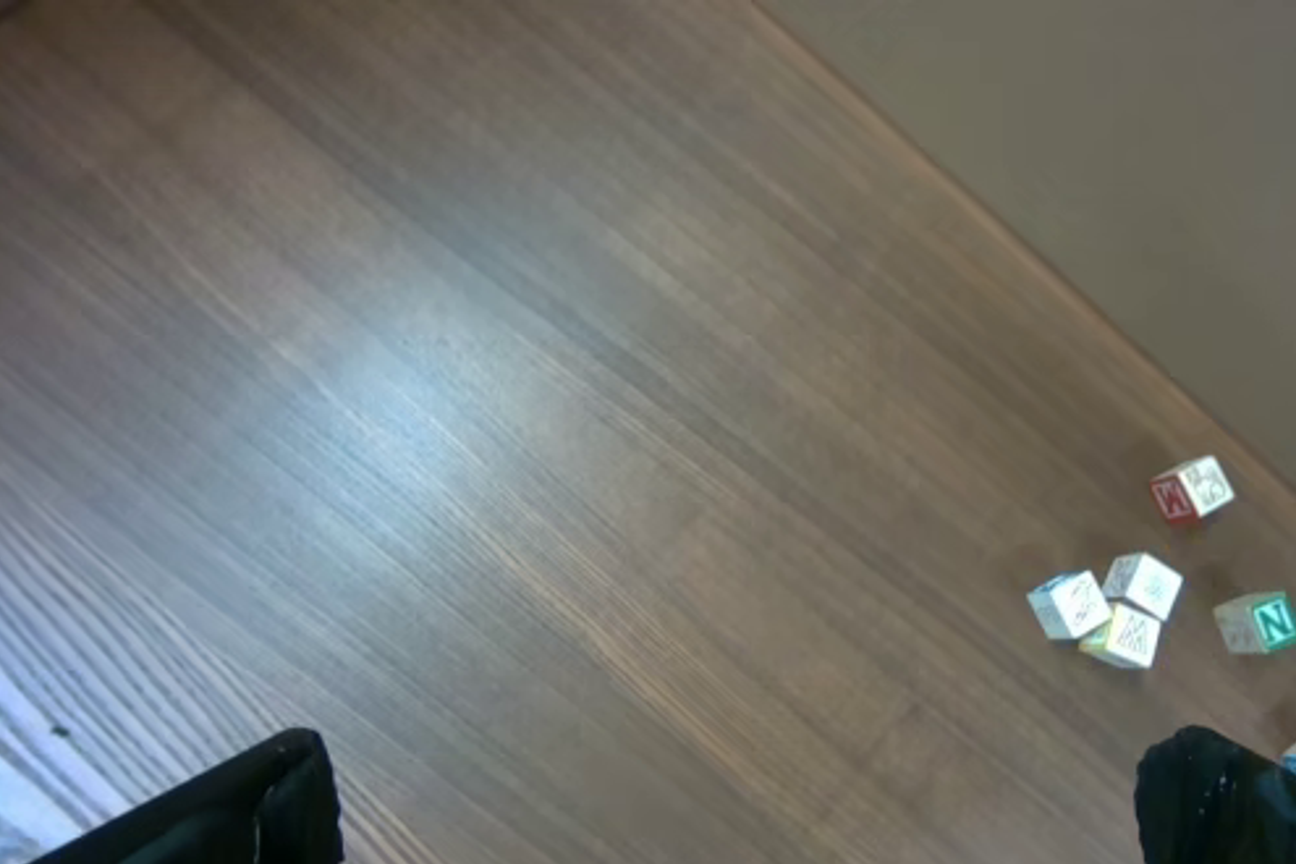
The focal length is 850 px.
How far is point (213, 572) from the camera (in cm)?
42.9
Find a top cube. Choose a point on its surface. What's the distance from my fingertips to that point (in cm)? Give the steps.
Where the fingertips would meet: pixel (746, 774), depth ~ 9.5 cm
Top cube: pixel (1189, 488), depth ~ 52.6 cm
Forward = object depth - fingertip depth = 52.6 - 9.5 = 43.1 cm
Right of the fingertips ~ 27.1 cm
Down from the fingertips ~ -2.5 cm
Straight-line distance = sqrt(forward**2 + right**2 + down**2) = sqrt(43.1**2 + 27.1**2 + (-2.5)**2) = 51.0 cm
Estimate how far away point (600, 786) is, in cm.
44.4
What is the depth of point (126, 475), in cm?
43.1
